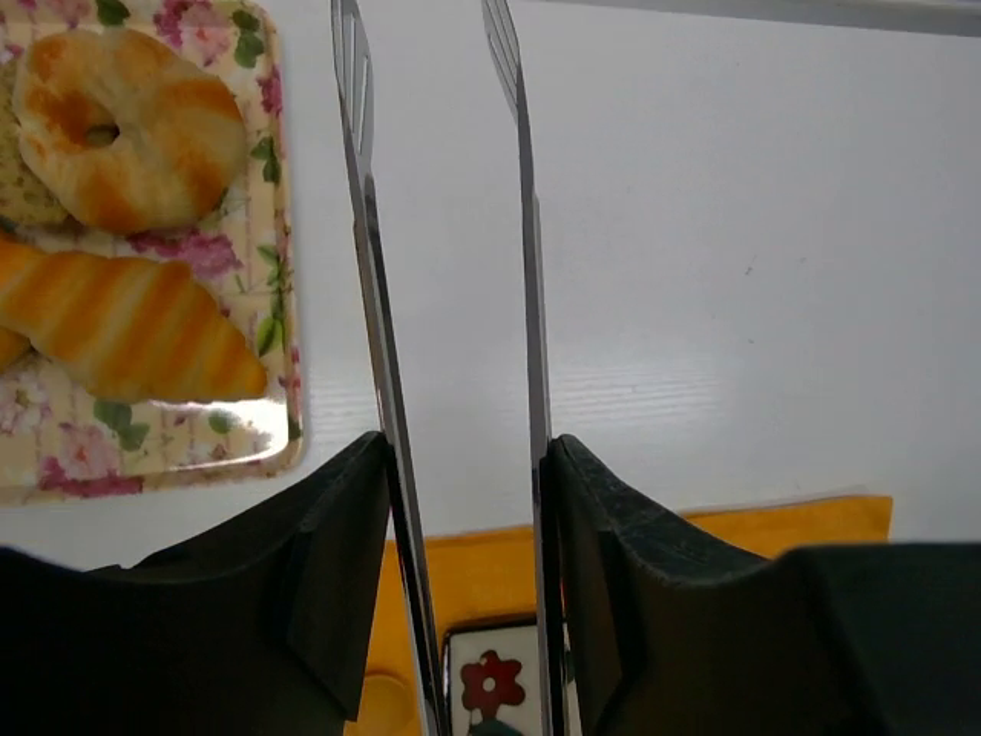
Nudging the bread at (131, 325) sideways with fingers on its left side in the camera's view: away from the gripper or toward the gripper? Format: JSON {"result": "toward the gripper"}
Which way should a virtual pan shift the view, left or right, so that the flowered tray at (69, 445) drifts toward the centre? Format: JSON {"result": "left"}
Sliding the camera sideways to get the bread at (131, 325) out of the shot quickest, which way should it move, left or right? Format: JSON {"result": "right"}
